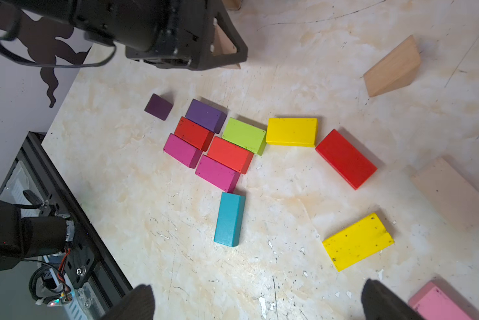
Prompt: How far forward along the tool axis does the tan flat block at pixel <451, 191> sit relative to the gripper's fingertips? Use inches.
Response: Around 4.2 in to go.

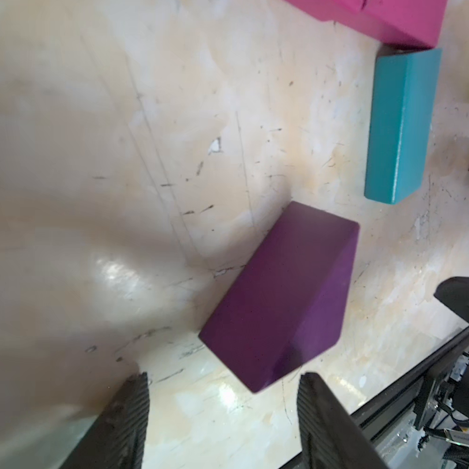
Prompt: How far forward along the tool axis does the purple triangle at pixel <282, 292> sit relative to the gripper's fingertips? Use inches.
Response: Around 0.7 in to go.

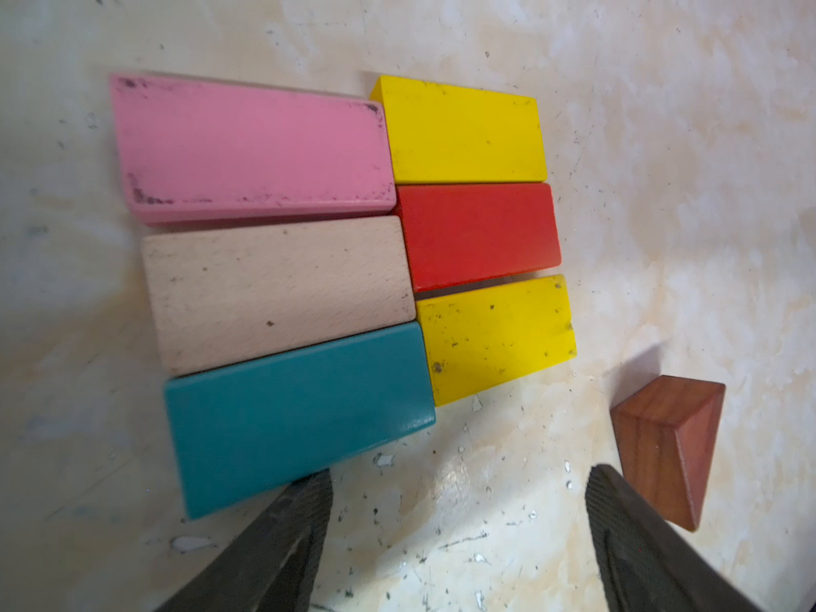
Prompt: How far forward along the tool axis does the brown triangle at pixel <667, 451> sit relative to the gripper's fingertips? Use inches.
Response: Around 1.4 in to go.

